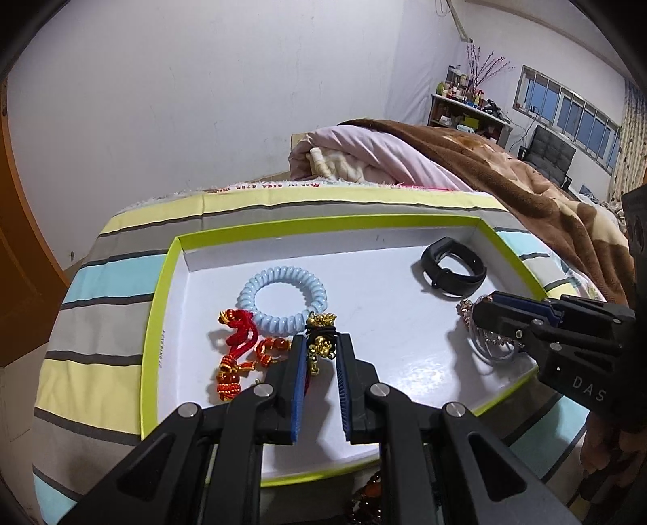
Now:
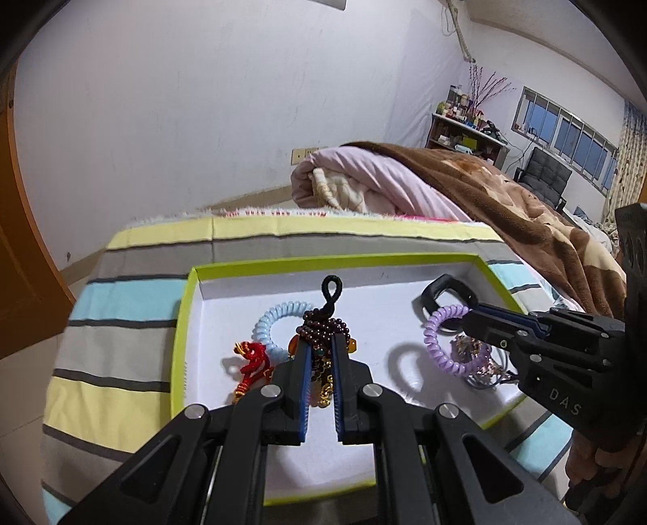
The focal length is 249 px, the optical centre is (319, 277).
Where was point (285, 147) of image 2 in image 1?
[283, 134]
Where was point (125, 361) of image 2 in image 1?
[110, 337]
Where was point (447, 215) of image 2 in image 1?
[448, 186]
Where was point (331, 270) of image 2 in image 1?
[322, 234]
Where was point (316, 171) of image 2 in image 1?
[313, 150]
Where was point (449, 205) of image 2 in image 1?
[450, 177]
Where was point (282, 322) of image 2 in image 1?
[268, 288]
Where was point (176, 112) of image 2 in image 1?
[171, 105]
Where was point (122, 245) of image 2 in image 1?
[114, 229]
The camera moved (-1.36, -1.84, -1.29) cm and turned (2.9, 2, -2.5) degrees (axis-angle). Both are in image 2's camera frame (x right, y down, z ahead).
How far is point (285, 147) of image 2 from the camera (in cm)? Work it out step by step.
Same point in image 1: (283, 134)
Lens distortion: too large to triangulate
Depth ~ 114.6 cm
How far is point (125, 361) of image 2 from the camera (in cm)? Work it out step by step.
Same point in image 1: (110, 337)
Lens distortion: too large to triangulate
Depth ~ 12.9 cm
